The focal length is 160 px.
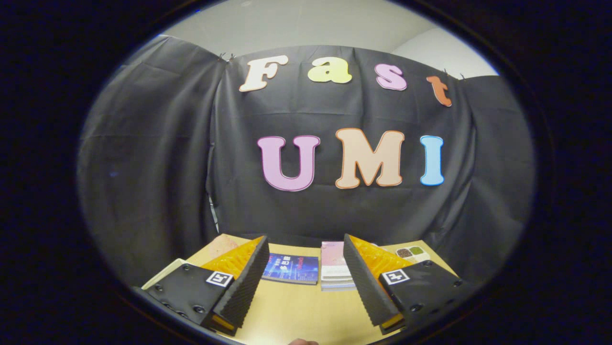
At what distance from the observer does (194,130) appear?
649 mm

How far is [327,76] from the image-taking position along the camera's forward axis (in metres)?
0.697

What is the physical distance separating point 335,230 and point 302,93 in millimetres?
854

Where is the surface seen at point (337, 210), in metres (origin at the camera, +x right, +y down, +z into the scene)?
(0.143, 0.183, 0.773)

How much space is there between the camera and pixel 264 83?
0.724 metres

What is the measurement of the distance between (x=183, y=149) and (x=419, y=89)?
56.53 inches

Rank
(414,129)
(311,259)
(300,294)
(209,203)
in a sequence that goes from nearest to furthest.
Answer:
(300,294) < (311,259) < (414,129) < (209,203)

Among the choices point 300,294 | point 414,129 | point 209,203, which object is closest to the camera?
point 300,294

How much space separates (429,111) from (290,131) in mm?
858

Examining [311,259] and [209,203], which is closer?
[311,259]

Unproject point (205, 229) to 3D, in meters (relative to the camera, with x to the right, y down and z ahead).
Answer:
(-0.633, 0.358, 0.759)

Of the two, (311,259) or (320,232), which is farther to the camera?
(320,232)

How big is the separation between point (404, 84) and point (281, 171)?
958mm

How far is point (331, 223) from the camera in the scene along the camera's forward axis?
2.572ft

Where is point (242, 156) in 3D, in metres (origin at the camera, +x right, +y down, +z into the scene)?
(-0.356, -0.135, 0.776)

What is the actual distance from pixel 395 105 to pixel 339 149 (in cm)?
45.3

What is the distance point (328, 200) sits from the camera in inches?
30.33

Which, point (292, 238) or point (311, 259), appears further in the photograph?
point (292, 238)

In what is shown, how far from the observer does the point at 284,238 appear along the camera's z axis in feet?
2.678

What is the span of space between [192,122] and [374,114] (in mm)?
974

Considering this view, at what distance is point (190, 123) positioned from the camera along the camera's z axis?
1.982ft

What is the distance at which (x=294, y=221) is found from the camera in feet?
2.626

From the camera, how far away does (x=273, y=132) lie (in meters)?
0.754
